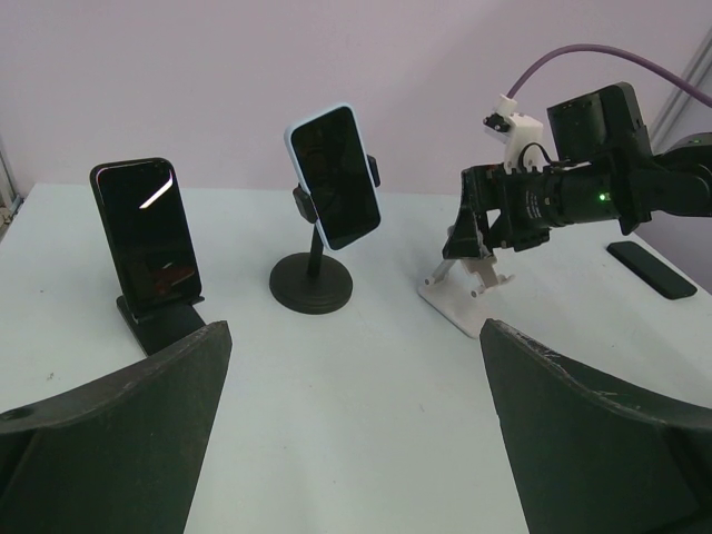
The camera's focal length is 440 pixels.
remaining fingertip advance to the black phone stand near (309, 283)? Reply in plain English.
About 10.7 inches along the axis.
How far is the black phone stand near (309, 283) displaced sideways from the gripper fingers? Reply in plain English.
Probably 2.5 inches left.
